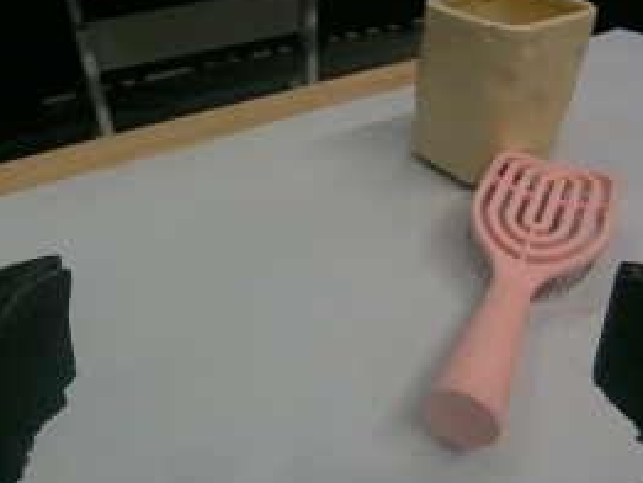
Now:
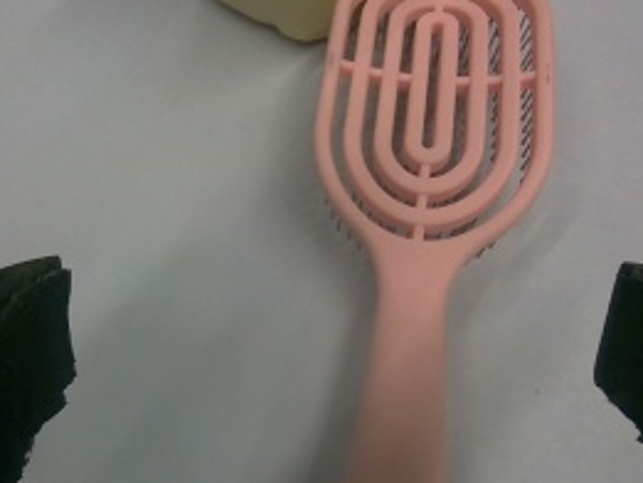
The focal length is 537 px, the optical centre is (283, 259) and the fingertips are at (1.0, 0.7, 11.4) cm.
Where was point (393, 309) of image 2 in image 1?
[500, 284]
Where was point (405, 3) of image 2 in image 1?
[535, 168]
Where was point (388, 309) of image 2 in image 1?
[495, 287]
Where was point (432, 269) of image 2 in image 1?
[527, 275]
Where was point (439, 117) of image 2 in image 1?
[546, 213]
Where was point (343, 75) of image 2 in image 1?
[494, 182]
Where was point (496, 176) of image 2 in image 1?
[573, 241]
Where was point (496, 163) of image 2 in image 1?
[574, 236]
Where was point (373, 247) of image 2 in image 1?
[494, 260]
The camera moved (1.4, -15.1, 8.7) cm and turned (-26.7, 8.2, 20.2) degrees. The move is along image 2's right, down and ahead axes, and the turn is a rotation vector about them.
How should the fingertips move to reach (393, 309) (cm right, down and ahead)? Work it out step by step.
Match in image 1: (500, 284)
Lens distortion: small
With the camera's turn undone = (500, 284) rotated by (26.7, -8.2, -20.2) degrees = (384, -43)
Parallax in y = -43 − 309 = -352 px
Pixels from centre = -43 − 259 = -302 px
Depth = (focal length × move down − pixels from centre × move ahead) ÷ parallax = (537 × (-15.1) − (-302) × 8.7) ÷ (-352) = (-8108.7 − (-2627.4)) ÷ (-352) = -5481.3 ÷ (-352) = 15.6 cm
Right of the camera = (x − centre x) × depth ÷ focal length = (393 − 283) × 15.6 ÷ 537 = 3.2 cm
Down from the camera = (y − centre y) × depth ÷ focal length = (309 − 259) × 15.6 ÷ 537 = 1.5 cm
Offset = (right, down, depth) − fingertips = (3.2, 1.5, 15.6) − (1.0, 0.7, 11.4) = (2.2, 0.8, 4.2) cm
Between the fingers? no
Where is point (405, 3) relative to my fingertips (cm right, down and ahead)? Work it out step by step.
Match in image 1: (535, 168)
Lens distortion: small
With the camera's turn undone = (535, 168) rotated by (26.7, -8.2, -20.2) degrees = (394, -210)
Parallax in y = -210 − 3 = -213 px
Pixels from centre = -210 − 259 = -469 px
Depth = (focal length × move down − pixels from centre × move ahead) ÷ parallax = (537 × (-15.1) − (-469) × 8.7) ÷ (-213) = (-8108.7 − (-4080.3)) ÷ (-213) = -4028.4 ÷ (-213) = 18.9 cm
Right of the camera = (x − centre x) × depth ÷ focal length = (405 − 283) × 18.9 ÷ 537 = 4.3 cm
Down from the camera = (y − centre y) × depth ÷ focal length = (3 − 259) × 18.9 ÷ 537 = -9.0 cm
Offset = (right, down, depth) − fingertips = (4.3, -9.0, 18.9) − (1.0, 0.7, 11.4) = (3.3, -9.7, 7.5) cm
Between the fingers? no
